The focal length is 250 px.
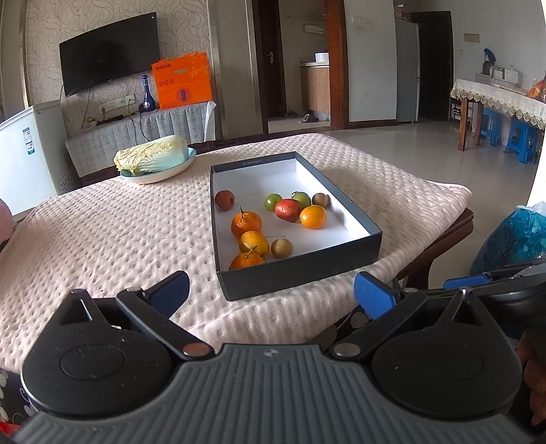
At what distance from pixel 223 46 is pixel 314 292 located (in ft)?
7.414

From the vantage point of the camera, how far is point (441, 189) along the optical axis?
0.394 metres

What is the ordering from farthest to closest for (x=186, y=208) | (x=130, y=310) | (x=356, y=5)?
1. (x=356, y=5)
2. (x=186, y=208)
3. (x=130, y=310)

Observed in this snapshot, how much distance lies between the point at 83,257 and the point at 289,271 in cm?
32.4

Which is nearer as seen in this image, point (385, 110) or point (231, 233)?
point (231, 233)

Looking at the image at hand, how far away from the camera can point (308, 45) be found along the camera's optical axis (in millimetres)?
3128

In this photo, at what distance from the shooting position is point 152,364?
0.164 feet

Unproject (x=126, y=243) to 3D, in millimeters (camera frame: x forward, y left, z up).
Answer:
(346, 225, -45)

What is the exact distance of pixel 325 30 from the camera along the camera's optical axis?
305.6 centimetres

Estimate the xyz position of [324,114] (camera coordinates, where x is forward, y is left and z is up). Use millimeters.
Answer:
(3108, -683, 1298)

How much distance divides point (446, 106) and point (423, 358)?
4.514m

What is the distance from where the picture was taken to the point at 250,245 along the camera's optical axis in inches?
10.91

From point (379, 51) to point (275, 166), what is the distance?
283.1cm

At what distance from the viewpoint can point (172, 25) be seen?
5.256 feet

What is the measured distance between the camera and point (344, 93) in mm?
2462

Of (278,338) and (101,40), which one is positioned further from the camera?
(101,40)

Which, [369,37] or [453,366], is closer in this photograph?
[453,366]

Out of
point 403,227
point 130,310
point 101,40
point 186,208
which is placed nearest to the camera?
point 130,310

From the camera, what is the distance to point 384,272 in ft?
0.810

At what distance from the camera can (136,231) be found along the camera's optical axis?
1.220ft

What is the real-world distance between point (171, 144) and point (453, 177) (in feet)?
6.253

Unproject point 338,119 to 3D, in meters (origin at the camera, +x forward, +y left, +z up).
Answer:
(2.707, -0.749, 1.077)

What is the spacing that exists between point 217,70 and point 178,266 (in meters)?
2.111
